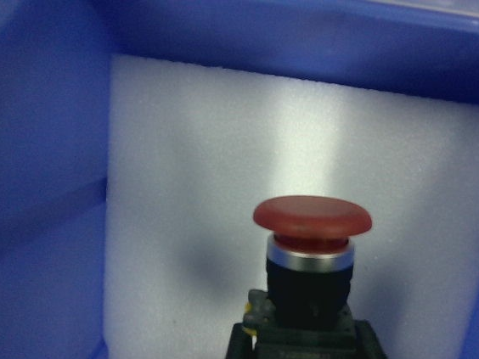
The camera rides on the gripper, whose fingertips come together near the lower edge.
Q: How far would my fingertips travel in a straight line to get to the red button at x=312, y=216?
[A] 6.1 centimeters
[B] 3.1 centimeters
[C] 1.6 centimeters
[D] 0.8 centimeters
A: A
